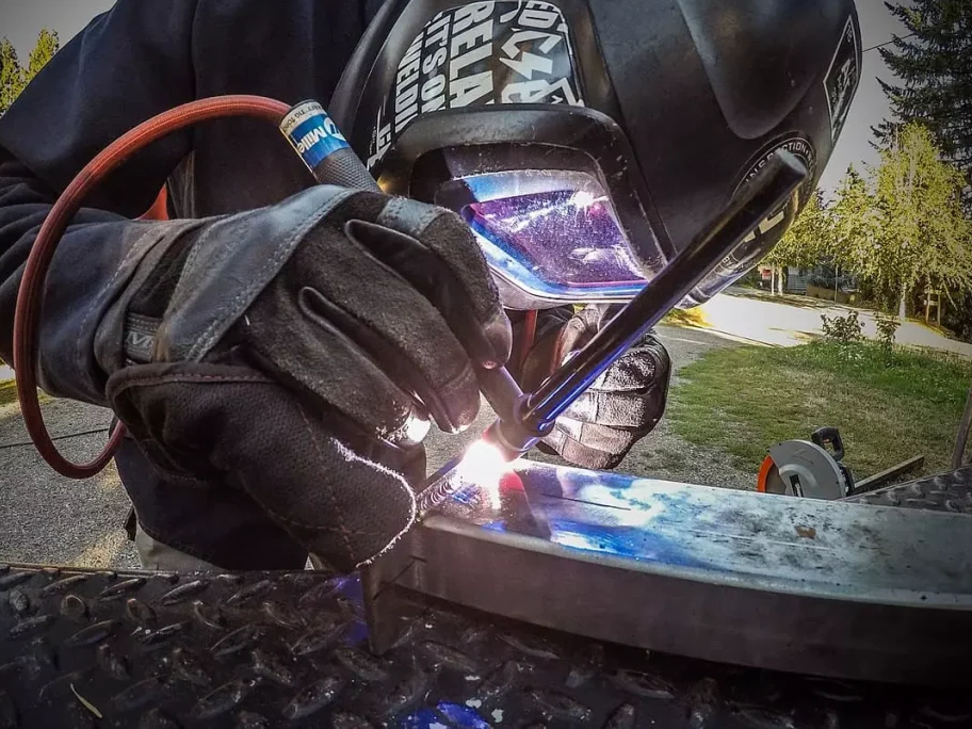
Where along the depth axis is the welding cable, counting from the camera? 40.6 cm
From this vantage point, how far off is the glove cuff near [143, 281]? 35.2 cm
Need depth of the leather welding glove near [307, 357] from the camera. 31.0 cm
